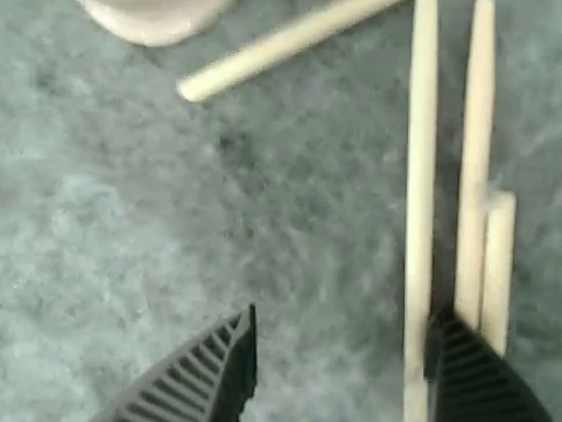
**For this image, determine the depth of the spot at [344, 410].
1) 2.7 in 2) 5.7 in**
2

**Work out whether the spot at [393, 64] or the spot at [42, 381] is the more distant one.
1) the spot at [42, 381] 2) the spot at [393, 64]**
1

**Give the depth of the spot at [195, 112] relative to the camera.
1) 3.4 in 2) 5.7 in**
2

**Is it more than 10 in from the camera to the spot at [58, 278]?
1) Yes 2) No**
2

**What's the distance from my viewpoint to the spot at [226, 259]?
1) 9.8 in 2) 5.8 in**
2

**Depth estimate for the spot at [367, 99], please.
1) 9.0 in 2) 3.1 in 3) 1.8 in 4) 5.3 in**
4

**What's the straight distance from the spot at [195, 112] over to the spot at [58, 278]?
1) 2.6 in 2) 9.0 in 3) 4.8 in 4) 16.8 in**
1

